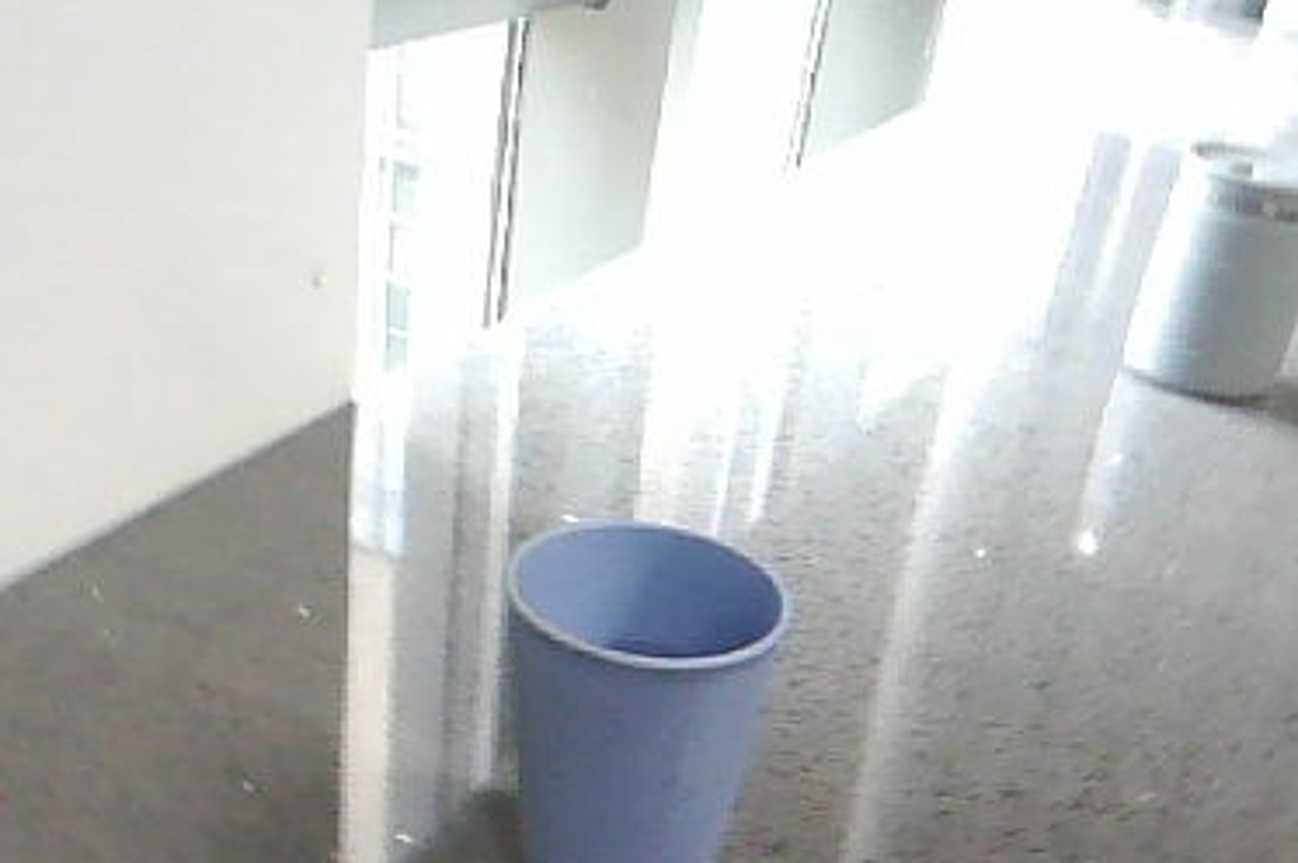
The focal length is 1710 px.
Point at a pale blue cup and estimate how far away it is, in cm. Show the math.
Location: (642, 628)
Endpoints: (516, 729), (756, 729)
Span in pixels = 756 - 516 = 240 px
Real span ≈ 6.9 cm
Depth = focal length * real span / span in pixels = 1710 * 6.9 / 240 = 49.2 cm
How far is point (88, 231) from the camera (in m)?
0.625
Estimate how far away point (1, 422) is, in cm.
61.5
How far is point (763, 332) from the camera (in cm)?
99.7
